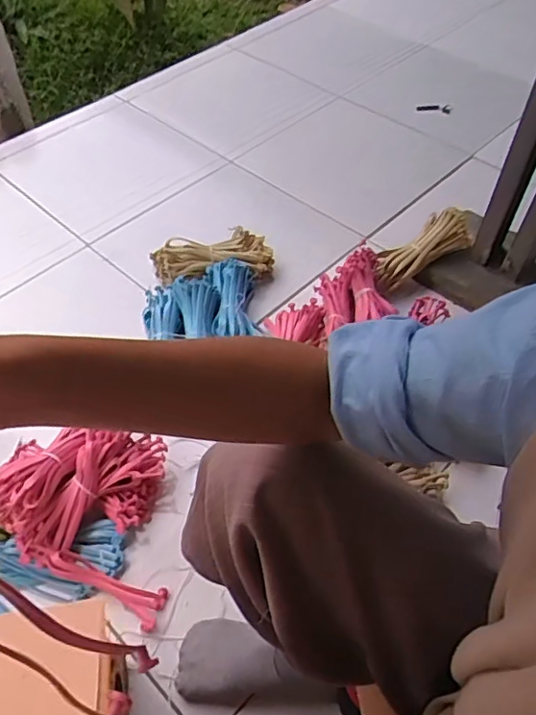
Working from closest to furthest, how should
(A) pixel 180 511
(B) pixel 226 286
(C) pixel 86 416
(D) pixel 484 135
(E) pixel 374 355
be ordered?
(C) pixel 86 416 < (E) pixel 374 355 < (A) pixel 180 511 < (B) pixel 226 286 < (D) pixel 484 135

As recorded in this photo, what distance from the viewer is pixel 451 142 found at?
141.7cm

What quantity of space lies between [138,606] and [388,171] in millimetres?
1160

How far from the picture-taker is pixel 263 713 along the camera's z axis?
647 millimetres

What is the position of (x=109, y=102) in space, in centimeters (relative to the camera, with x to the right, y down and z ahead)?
(-39.7, -63.7, 143.5)

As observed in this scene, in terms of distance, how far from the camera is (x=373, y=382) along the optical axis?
0.322 meters

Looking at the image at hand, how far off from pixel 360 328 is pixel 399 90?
4.076 feet

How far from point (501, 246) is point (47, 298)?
0.852 metres

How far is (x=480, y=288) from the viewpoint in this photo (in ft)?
3.230

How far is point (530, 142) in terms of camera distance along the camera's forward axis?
78.8 centimetres

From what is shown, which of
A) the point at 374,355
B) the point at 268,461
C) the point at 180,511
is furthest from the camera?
the point at 180,511

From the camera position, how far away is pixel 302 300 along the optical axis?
100.9 centimetres

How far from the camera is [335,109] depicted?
132.6cm

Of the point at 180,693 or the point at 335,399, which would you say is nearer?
the point at 335,399

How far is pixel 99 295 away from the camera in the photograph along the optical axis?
1.156m

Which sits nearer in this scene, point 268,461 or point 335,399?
point 335,399

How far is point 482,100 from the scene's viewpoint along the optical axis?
1.383 meters

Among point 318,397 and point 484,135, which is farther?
point 484,135

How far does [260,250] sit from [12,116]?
98.0 centimetres

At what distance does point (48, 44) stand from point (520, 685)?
2.131 metres

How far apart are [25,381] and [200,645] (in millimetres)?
534

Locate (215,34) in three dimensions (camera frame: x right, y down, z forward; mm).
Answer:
(-200, -1236, 2195)

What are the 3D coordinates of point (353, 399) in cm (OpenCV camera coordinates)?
(4.9, 2.4, 33.3)
